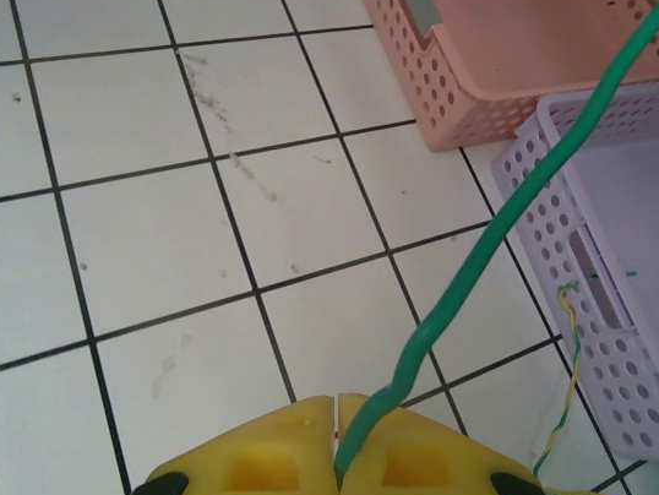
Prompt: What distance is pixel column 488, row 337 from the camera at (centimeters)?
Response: 34.6

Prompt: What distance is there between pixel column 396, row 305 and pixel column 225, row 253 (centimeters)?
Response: 12.1

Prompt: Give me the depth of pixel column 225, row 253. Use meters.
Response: 0.315

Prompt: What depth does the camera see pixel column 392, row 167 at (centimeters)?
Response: 37.5

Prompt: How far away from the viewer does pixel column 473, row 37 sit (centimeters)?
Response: 44.8

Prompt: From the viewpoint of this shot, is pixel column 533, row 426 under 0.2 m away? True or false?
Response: false

